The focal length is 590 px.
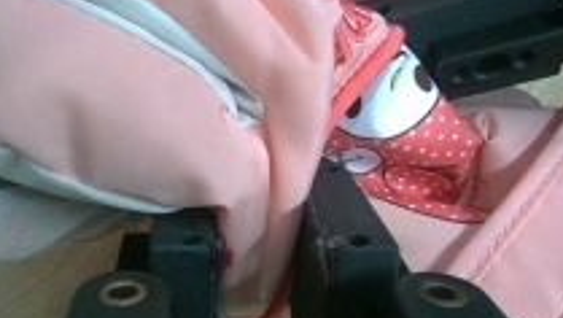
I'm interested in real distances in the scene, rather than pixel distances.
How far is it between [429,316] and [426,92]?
41mm

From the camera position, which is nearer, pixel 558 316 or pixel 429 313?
pixel 429 313

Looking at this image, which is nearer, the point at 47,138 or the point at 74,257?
the point at 47,138

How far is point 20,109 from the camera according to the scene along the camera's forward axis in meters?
0.067

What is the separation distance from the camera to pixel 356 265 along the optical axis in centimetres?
7.4

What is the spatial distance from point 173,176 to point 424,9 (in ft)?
0.152

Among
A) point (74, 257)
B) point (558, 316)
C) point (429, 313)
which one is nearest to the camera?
point (429, 313)

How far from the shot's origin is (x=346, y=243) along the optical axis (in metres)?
0.076

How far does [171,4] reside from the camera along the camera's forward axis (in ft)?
0.242

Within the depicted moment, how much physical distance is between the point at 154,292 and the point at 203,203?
0.72 inches

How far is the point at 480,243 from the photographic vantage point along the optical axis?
93 millimetres

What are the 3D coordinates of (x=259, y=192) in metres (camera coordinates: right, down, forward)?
(-0.003, 0.005, 0.086)

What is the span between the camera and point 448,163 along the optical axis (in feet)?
0.319

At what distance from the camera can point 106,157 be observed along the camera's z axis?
74 millimetres

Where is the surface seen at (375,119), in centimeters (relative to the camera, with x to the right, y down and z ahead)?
(1.4, -0.6, 9.5)

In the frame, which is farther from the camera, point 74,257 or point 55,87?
point 74,257

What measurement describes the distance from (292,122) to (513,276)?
41 mm

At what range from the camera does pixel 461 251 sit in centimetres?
9.3

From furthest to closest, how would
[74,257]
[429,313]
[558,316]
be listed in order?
1. [74,257]
2. [558,316]
3. [429,313]

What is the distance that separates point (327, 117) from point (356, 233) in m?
0.019

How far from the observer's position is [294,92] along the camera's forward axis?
8.3 cm

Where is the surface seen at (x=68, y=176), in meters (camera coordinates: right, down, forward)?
(-0.028, 0.002, 0.074)

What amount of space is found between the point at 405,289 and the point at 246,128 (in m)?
0.031
